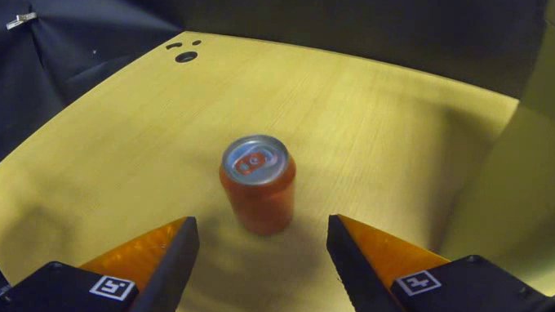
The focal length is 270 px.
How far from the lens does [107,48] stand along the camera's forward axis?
2.050 feet

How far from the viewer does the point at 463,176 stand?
0.288m

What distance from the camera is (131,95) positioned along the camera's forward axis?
1.517 ft

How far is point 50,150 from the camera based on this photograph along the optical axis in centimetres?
36.5

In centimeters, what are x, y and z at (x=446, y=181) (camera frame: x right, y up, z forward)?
(21.6, -4.8, 28.7)

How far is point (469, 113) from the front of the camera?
1.184 ft

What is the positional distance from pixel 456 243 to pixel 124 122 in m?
0.537

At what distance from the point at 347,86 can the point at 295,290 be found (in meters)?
0.358

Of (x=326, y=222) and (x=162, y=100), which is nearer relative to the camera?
(x=326, y=222)

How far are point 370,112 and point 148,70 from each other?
1.598 ft

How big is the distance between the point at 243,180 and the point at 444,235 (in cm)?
23.8

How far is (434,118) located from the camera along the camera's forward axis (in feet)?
1.187

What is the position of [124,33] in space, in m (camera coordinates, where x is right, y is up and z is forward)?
(-0.450, 0.391, 0.592)

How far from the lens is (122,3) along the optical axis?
510 millimetres

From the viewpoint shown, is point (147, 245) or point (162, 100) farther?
point (162, 100)

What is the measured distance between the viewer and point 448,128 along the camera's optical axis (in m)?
0.344

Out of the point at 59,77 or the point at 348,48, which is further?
the point at 59,77

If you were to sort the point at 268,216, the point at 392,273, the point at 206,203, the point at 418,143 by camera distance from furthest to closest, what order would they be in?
1. the point at 418,143
2. the point at 206,203
3. the point at 268,216
4. the point at 392,273

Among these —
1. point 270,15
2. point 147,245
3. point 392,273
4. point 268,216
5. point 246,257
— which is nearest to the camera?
point 392,273

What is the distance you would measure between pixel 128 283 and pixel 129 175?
0.977 ft

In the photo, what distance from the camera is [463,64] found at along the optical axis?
36.6cm

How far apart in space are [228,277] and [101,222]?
183 mm

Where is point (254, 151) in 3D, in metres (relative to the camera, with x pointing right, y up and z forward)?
(-0.018, 0.004, 0.202)
